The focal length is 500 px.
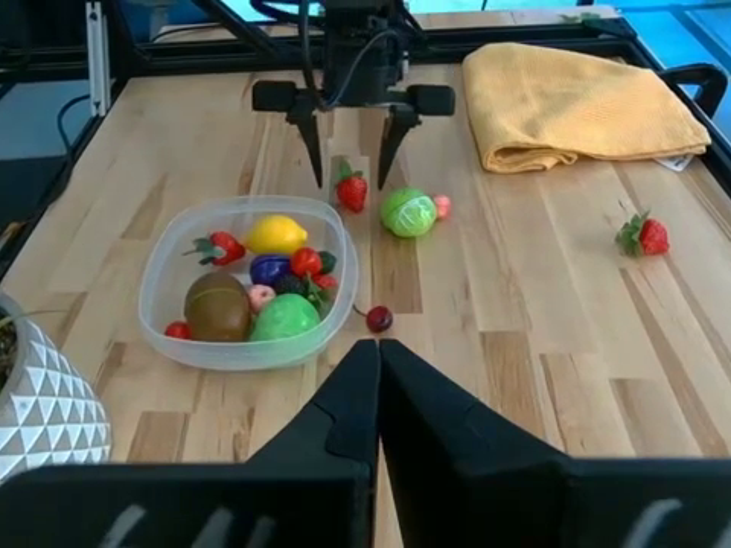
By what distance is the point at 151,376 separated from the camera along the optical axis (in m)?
0.381

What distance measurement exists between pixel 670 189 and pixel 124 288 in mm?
550

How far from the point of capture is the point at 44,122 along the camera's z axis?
2.117 ft

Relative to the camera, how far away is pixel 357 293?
1.434 ft

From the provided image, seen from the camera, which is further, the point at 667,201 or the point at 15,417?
the point at 667,201

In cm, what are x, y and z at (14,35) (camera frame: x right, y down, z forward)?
(-54.7, -37.2, 73.1)

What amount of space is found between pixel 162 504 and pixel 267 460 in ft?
0.073

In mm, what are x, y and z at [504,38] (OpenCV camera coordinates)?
(205, -348, 742)

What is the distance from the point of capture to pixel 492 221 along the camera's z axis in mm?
493

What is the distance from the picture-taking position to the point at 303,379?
1.243ft

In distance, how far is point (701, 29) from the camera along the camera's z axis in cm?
280.2

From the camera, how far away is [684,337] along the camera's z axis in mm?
402

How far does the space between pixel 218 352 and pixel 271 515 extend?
34.0cm

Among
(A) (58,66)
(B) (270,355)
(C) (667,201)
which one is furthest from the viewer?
(A) (58,66)

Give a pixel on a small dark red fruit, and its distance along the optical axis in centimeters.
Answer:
(378, 318), 40.4 centimeters

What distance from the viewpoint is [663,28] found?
9.288ft

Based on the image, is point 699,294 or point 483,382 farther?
point 699,294

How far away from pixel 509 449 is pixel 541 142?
20.36 inches
